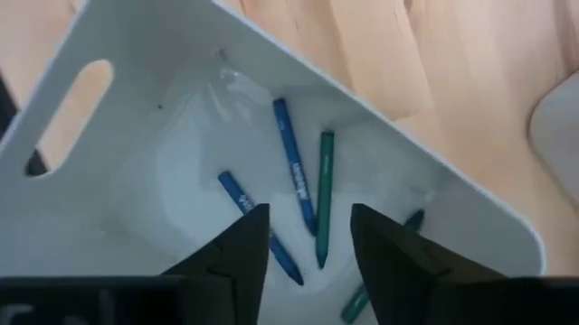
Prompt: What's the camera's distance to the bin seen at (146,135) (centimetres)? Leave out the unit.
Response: 17.8

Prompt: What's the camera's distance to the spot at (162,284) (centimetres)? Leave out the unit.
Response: 3.4

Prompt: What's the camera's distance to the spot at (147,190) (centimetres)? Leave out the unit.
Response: 18.3

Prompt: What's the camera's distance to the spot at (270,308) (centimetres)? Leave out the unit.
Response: 19.5

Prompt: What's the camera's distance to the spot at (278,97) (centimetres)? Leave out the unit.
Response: 17.7

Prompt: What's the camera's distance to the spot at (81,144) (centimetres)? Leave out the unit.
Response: 13.6

